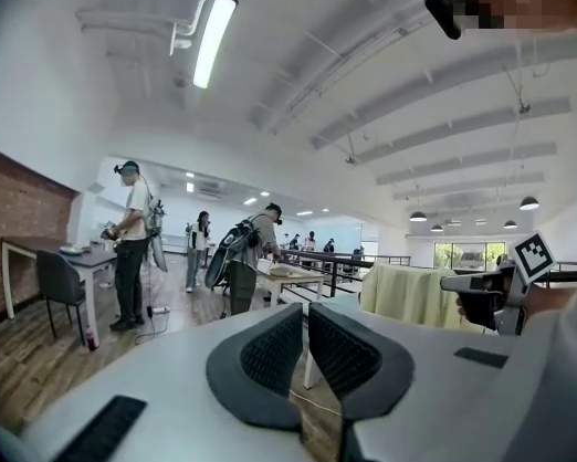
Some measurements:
If I'm looking through this camera, how far away is the point at <313, 166> in feet?

13.1

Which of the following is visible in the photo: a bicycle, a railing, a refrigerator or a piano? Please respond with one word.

Railing

Any idea how far the point at <407, 113> is from the clothing near <413, 293> in feet?

12.4

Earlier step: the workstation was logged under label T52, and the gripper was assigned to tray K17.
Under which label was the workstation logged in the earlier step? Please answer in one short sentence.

The workstation was logged under label T52.

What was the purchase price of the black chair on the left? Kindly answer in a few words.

The photo cannot show that.

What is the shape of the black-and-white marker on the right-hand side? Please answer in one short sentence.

The marker is square.

